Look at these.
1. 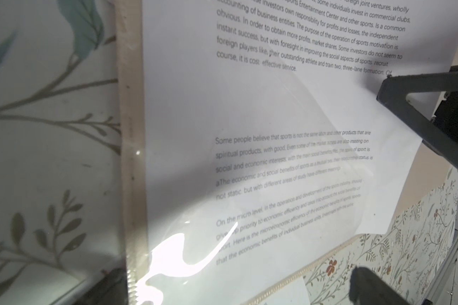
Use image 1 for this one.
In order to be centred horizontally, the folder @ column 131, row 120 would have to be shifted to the right.
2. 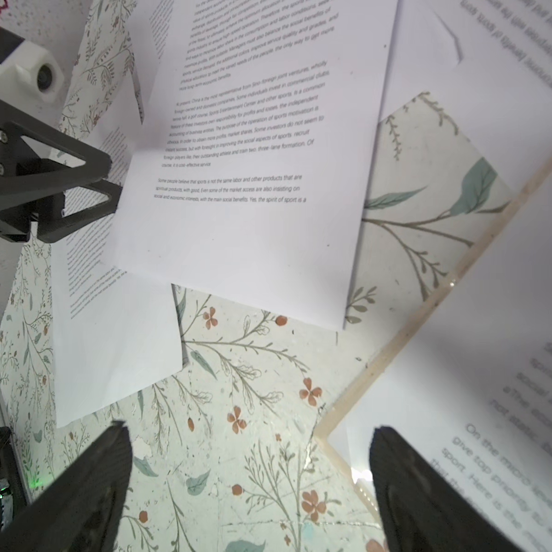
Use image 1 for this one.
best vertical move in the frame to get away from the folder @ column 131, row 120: down
